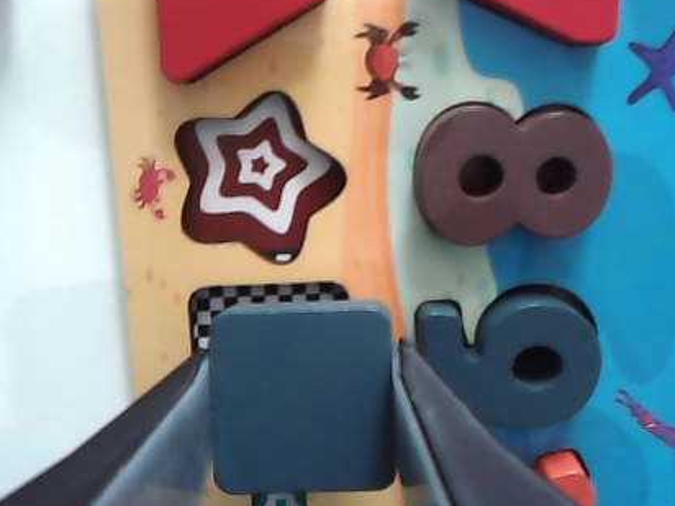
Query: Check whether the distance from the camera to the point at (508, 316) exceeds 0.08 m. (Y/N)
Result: Y
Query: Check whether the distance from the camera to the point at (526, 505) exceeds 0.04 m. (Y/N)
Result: Y
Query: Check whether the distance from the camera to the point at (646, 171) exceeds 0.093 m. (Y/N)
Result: Y
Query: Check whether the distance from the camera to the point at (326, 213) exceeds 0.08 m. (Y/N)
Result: Y
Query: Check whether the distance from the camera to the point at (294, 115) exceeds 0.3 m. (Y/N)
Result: N
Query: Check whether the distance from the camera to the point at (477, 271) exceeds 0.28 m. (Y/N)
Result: N
